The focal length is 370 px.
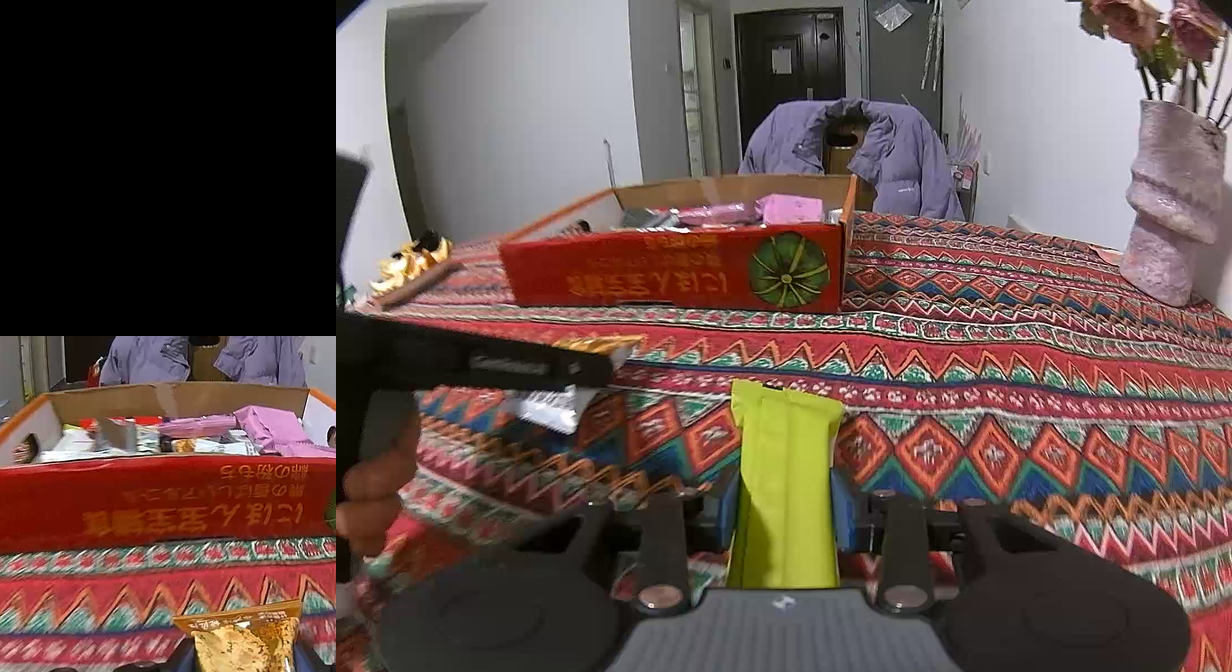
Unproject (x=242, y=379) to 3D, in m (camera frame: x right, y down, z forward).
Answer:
(0.203, -0.371, 1.044)

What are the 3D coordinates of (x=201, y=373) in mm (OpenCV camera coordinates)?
(87, -393, 1080)

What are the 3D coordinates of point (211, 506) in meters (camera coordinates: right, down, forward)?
(0.029, 0.001, 0.250)

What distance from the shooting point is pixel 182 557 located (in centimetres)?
25.5

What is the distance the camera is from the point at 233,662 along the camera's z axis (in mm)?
127

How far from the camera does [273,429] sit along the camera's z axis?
0.367 metres

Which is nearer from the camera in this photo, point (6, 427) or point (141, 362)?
point (6, 427)

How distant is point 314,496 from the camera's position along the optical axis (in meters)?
0.247

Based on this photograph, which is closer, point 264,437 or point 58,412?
point 264,437

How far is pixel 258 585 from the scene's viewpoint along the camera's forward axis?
0.741 feet

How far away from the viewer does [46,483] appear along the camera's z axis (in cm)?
23.7

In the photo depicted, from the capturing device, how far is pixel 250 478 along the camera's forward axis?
239mm

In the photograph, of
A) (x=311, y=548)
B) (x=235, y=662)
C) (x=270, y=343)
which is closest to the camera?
(x=235, y=662)

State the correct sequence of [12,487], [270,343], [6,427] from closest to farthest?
[12,487] < [6,427] < [270,343]

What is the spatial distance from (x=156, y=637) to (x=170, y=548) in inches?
3.19

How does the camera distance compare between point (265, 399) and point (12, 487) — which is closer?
point (12, 487)

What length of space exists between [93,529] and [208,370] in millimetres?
929

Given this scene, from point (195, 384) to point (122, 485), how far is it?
239mm

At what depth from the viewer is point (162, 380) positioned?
106.0cm

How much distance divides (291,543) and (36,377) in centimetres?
405.3

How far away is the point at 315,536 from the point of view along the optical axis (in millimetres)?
267

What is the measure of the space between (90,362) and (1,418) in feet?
6.734

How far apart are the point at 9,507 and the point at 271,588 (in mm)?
184
